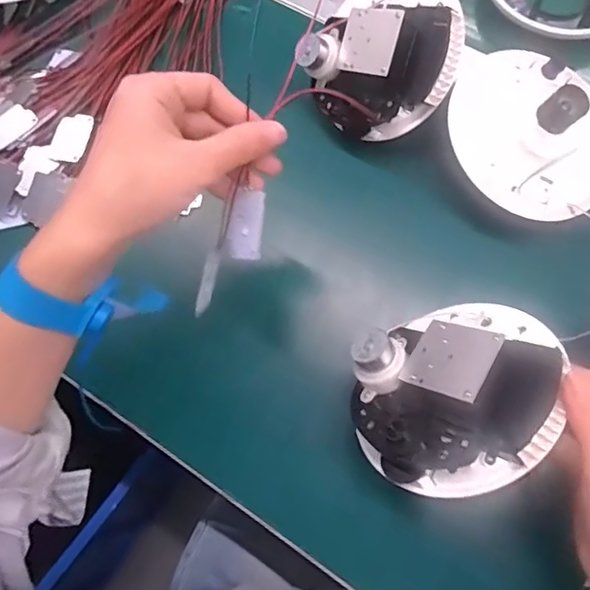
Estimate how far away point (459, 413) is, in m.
0.274
